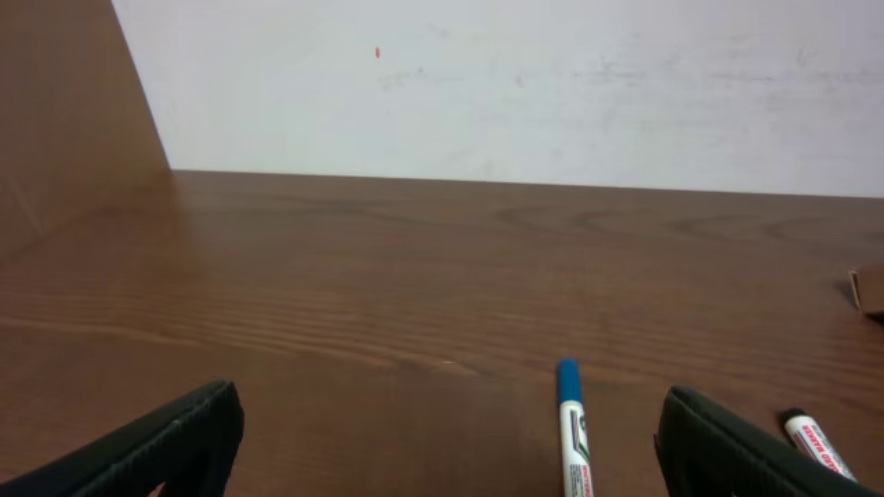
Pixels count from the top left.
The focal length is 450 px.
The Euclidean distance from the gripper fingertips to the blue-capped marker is 200mm.
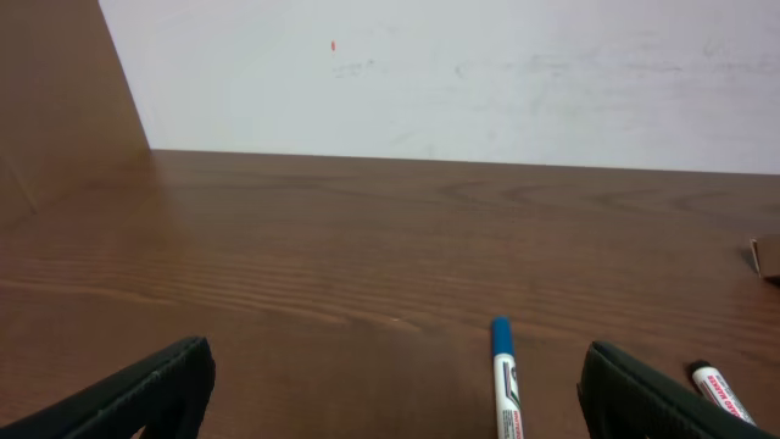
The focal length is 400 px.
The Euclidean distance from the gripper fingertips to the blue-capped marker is 188mm.
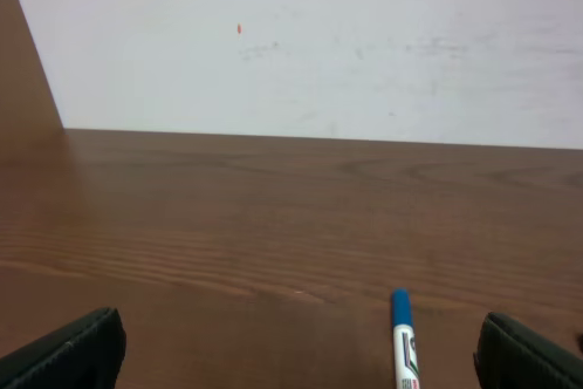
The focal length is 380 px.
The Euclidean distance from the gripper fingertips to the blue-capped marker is 188mm.
